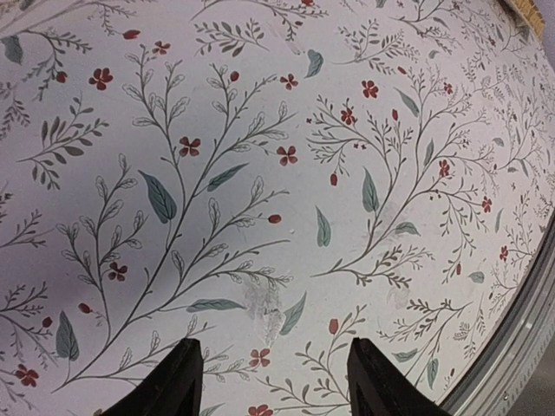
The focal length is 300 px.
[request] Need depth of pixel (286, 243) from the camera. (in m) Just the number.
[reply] 0.18
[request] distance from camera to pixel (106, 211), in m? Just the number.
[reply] 0.16
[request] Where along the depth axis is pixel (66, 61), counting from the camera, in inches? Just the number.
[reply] 6
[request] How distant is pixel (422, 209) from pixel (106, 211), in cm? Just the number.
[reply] 23
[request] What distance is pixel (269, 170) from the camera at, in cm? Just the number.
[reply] 19
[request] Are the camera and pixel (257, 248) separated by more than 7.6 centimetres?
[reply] Yes
